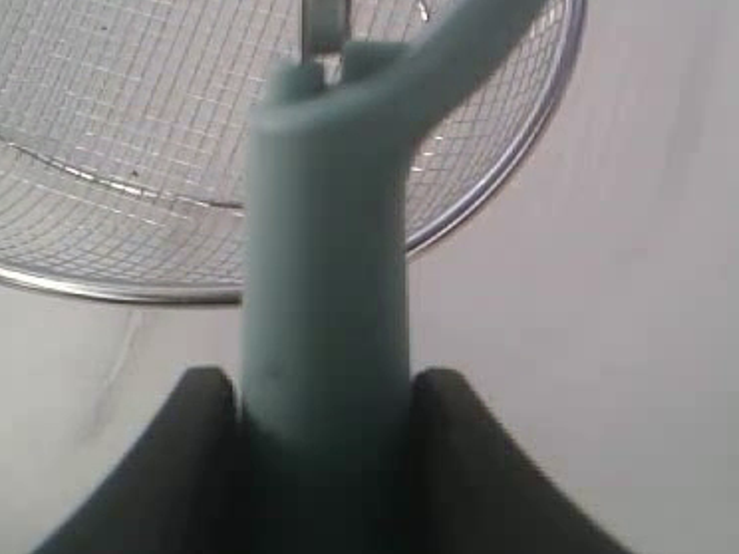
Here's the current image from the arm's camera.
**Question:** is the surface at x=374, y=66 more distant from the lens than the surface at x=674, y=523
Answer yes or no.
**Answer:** No

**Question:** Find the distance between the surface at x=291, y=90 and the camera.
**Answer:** 10.5 centimetres from the camera.

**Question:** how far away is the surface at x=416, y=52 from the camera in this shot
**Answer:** Around 10.4 centimetres.

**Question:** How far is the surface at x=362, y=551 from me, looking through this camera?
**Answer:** The camera is 11.1 centimetres from the surface at x=362, y=551.

